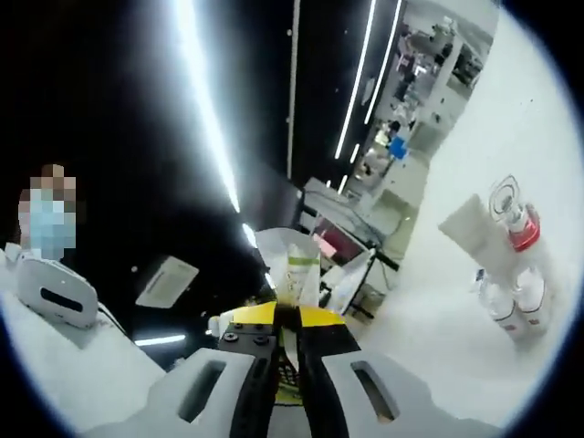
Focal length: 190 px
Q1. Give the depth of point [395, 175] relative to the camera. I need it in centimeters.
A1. 254.3 cm

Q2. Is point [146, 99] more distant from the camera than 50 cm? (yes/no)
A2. yes

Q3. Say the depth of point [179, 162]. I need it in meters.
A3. 1.938 m

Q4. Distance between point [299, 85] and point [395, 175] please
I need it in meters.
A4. 2.209 m

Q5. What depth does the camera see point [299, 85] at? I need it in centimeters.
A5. 278.9 cm

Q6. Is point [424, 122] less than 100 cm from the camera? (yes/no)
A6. no

